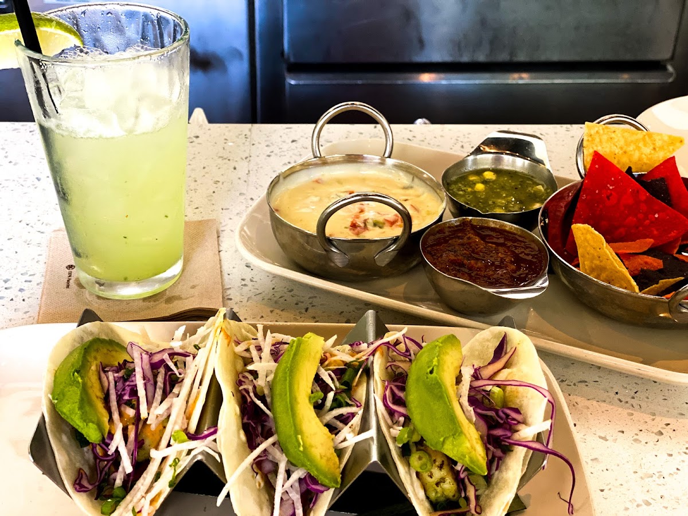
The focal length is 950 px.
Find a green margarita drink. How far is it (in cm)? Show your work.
Position in the image: (117, 141)
Edge pixels: (106, 3), (129, 296)
Apparent size = √((129 − 106)² + (296 − 3)²) = 294 px
Real size ≈ 15.9 cm
Depth = focal length × real size / apparent size = 950 × 15.9 / 294 = 51.4 cm
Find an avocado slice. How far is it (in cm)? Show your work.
Position in the image: (301, 411)
Edge pixels: (292, 341), (320, 483)
Apparent size = √((320 − 292)² + (483 − 341)²) = 145 px
Real size ≈ 6.3 cm
Depth = focal length × real size / apparent size = 950 × 6.3 / 145 = 41.3 cm
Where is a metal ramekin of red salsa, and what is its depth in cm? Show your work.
Position in the image: (484, 253)
Edge pixels: (422, 242), (546, 262)
Apparent size = √((546 − 422)² + (262 − 242)²) = 126 px
Real size ≈ 7.2 cm
Depth = focal length × real size / apparent size = 950 × 7.2 / 126 = 54.3 cm
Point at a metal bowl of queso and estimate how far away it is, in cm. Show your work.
Position in the image: (354, 209)
Edge pixels: (269, 209), (444, 207)
Apparent size = √((444 − 269)² + (209 − 207)²) = 175 px
Real size ≈ 10.7 cm
Depth = focal length × real size / apparent size = 950 × 10.7 / 175 = 58.1 cm
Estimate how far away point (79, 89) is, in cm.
48.1
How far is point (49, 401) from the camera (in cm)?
42.0
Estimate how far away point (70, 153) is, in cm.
49.9
